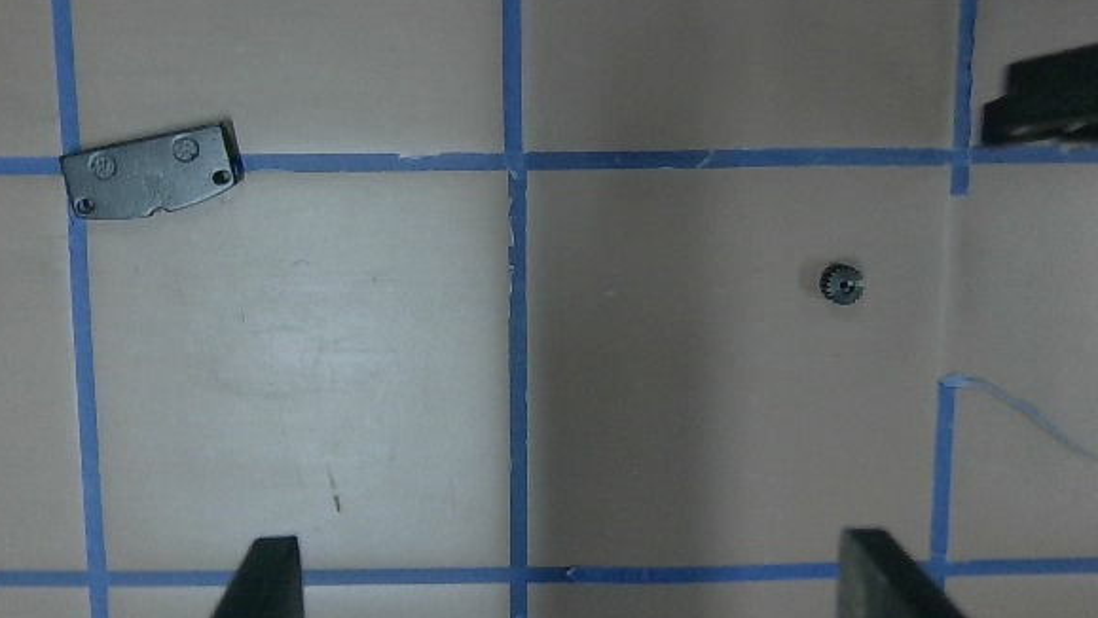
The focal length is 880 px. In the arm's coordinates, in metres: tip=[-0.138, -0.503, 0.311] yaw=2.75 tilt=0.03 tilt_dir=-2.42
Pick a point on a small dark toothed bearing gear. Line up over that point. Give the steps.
Small dark toothed bearing gear: at (842, 283)
Where the gripper would land: (516, 286)
Offset right in the image ≈ 0.179 m
Offset up in the image ≈ -0.002 m
Image right, in the arm's axes = (cos(yaw), sin(yaw)) = (cos(2.75), sin(2.75)) = (-0.924, 0.382)
Image up, in the arm's axes = (-sin(yaw), cos(yaw)) = (-0.382, -0.924)
Move = offset right × image right + offset up × image up = 0.179 × (-0.924, 0.382) + (-0.002) × (-0.382, -0.924) = (-0.165, 0.070) m
New position = tip + move = (-0.138, -0.503) + (-0.165, 0.070) = (-0.303, -0.433) m
Length of the move = √((-0.165)² + 0.070²) = 0.179 m
Lined up already (within 0.02 m)? 0.179 ≥ 0.02, so no
